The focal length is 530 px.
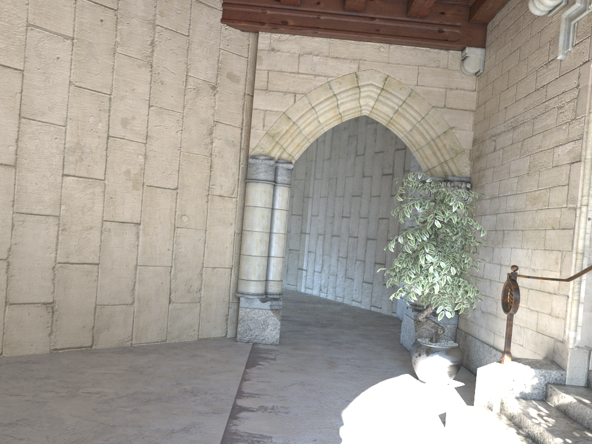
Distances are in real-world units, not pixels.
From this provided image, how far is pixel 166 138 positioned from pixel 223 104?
700 millimetres

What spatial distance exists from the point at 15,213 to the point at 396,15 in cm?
367

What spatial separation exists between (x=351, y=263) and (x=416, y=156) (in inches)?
142

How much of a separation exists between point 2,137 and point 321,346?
3.21 m

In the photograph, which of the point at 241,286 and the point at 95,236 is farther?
the point at 241,286

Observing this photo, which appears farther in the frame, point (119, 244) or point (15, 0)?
point (119, 244)

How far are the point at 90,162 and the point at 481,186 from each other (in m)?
3.32

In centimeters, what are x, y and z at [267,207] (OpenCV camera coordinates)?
(-26, -14, 507)

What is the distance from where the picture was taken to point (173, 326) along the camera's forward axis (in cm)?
476

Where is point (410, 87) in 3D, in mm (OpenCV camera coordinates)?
(1097, -1279, 5145)

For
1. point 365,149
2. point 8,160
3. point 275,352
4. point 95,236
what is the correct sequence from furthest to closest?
point 365,149, point 275,352, point 95,236, point 8,160

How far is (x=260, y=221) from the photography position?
5028 mm

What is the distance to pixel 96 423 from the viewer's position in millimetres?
2712

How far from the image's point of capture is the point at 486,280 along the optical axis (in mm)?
4454

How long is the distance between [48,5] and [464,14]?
356cm

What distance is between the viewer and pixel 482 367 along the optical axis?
3357mm

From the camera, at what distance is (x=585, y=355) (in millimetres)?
3102

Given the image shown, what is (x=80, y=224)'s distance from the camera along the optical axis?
13.7 feet

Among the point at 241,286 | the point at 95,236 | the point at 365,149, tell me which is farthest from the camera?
the point at 365,149

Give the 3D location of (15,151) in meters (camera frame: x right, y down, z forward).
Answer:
(-2.00, -0.50, 3.85)

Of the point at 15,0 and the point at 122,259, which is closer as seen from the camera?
the point at 15,0

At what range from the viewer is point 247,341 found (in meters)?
4.99

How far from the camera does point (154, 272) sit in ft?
15.1
